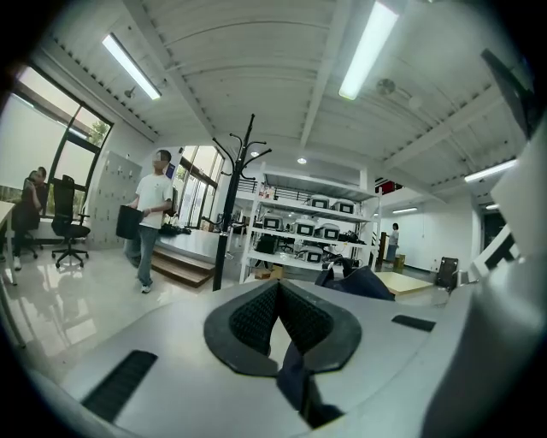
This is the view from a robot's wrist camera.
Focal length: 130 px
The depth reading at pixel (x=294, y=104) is 1.6 meters.
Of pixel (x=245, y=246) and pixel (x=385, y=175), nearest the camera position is pixel (x=245, y=246).
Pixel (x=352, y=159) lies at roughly 2.3 meters from the camera.
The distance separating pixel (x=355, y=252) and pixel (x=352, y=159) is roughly 1.9 meters.
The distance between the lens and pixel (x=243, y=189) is 7.7 meters.
